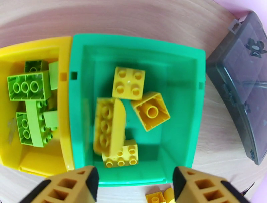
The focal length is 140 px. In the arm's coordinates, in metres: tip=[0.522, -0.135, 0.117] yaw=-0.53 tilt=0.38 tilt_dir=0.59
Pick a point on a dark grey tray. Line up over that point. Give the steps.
Dark grey tray: pixel (240, 76)
Going straight down, the gripper lands at: (126, 139)
Offset right in the picture ≈ 0.157 m
Offset up in the picture ≈ 0.079 m
Picture right, in the arm's axes = (cos(yaw), sin(yaw)) = (cos(-0.53), sin(-0.53)) = (0.863, -0.506)
Picture up, in the arm's axes = (-sin(yaw), cos(yaw)) = (0.506, 0.863)
Move = offset right × picture right + offset up × picture up = 0.157 × (0.863, -0.506) + 0.079 × (0.506, 0.863) = (0.175, -0.011) m
Target = tip + move = (0.522, -0.135) + (0.175, -0.011) = (0.697, -0.146) m
Length of the move = √(0.175² + (-0.011)²) = 0.175 m
Lined up before the move (within 0.02 m)? 0.175 ≥ 0.02, so no
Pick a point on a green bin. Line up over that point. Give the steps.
Green bin: pixel (134, 43)
Going straight down, the gripper lands at: (126, 139)
Offset right in the picture ≈ 0.002 m
Offset up in the picture ≈ 0.094 m
Picture right, in the arm's axes = (cos(yaw), sin(yaw)) = (cos(-0.53), sin(-0.53)) = (0.863, -0.506)
Picture up, in the arm's axes = (-sin(yaw), cos(yaw)) = (0.506, 0.863)
Move = offset right × picture right + offset up × picture up = 0.002 × (0.863, -0.506) + 0.094 × (0.506, 0.863) = (0.049, 0.080) m
Target = tip + move = (0.522, -0.135) + (0.049, 0.080) = (0.571, -0.055) m
Length of the move = √(0.049² + 0.080²) = 0.094 m
Lined up before the move (within 0.02 m)? 0.094 ≥ 0.02, so no
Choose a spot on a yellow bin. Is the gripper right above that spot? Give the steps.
Yellow bin: pixel (36, 46)
Going straight down, the gripper lands at: (126, 139)
Offset right in the picture ≈ -0.085 m
Offset up in the picture ≈ 0.097 m
Picture right, in the arm's axes = (cos(yaw), sin(yaw)) = (cos(-0.53), sin(-0.53)) = (0.863, -0.506)
Picture up, in the arm's axes = (-sin(yaw), cos(yaw)) = (0.506, 0.863)
Move = offset right × picture right + offset up × picture up = -0.085 × (0.863, -0.506) + 0.097 × (0.506, 0.863) = (-0.024, 0.127) m
Target = tip + move = (0.522, -0.135) + (-0.024, 0.127) = (0.498, -0.008) m
Length of the move = √((-0.024)² + 0.127²) = 0.129 m
Lined up (within 0.02 m)? 0.129 ≥ 0.02, so no
